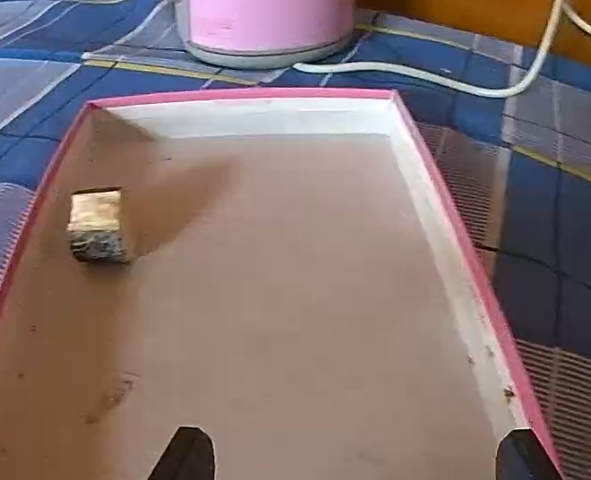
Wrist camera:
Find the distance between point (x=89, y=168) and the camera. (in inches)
11.6 inches from the camera.
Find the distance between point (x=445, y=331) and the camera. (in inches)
8.5 inches from the camera.
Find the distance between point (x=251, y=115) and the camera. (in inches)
12.6 inches from the camera.
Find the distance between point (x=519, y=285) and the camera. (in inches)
9.5 inches from the camera.
